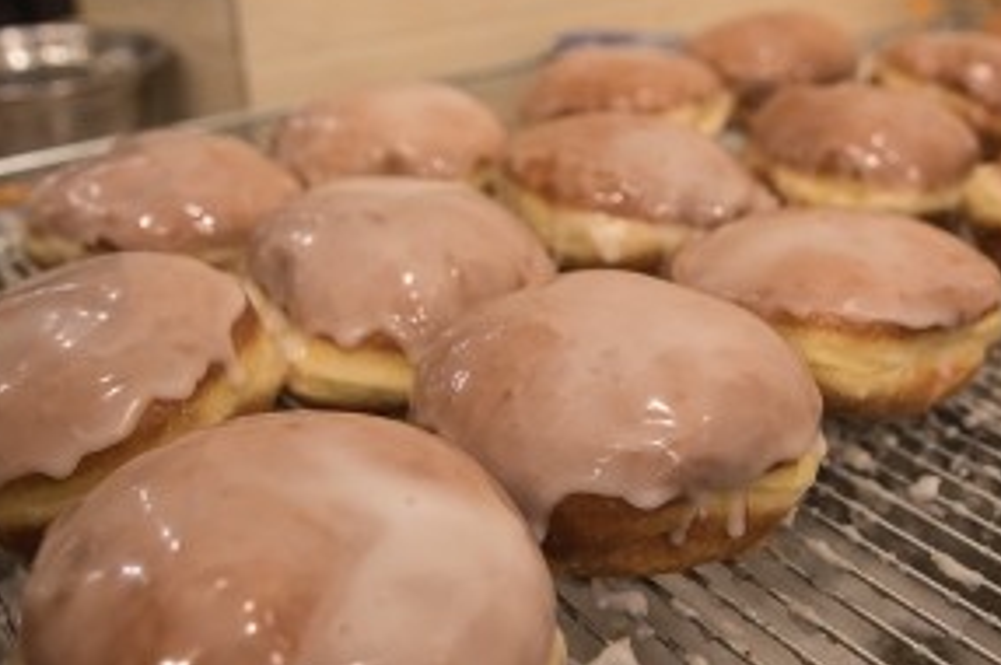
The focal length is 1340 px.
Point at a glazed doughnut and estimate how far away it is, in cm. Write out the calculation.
Location: (292, 642)
Edge pixels: (19, 649), (558, 635)
Span in the image = sqrt((558 - 19)^2 + (649 - 635)^2) = 539 px
Real span ≈ 9.3 cm
Depth = focal length * real span / span in the image = 1340 * 9.3 / 539 = 23.1 cm
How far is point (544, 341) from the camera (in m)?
0.295
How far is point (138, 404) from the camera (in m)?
0.287
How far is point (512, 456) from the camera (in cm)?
28.1
